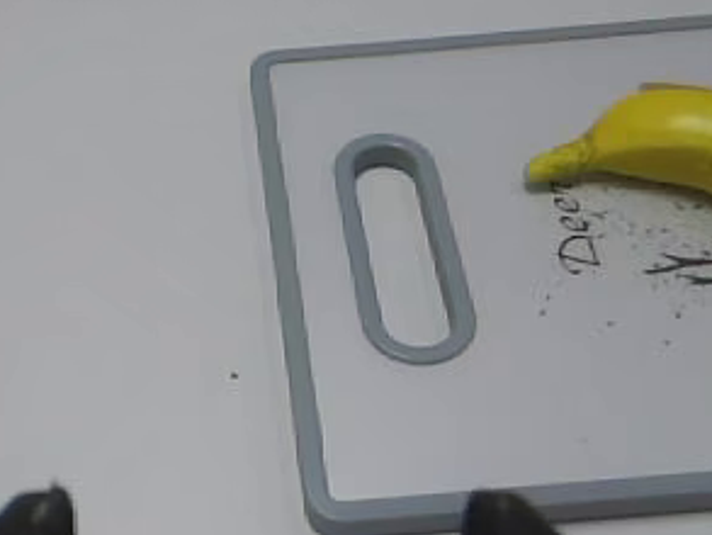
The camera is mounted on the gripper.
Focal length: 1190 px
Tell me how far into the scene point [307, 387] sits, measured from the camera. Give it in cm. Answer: 40.9 centimeters.
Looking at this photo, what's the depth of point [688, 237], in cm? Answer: 45.5 centimeters.
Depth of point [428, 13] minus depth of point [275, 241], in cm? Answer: 9.6 centimeters.
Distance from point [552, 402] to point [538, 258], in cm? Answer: 6.3 centimeters.
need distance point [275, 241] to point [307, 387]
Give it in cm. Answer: 6.8 centimeters.
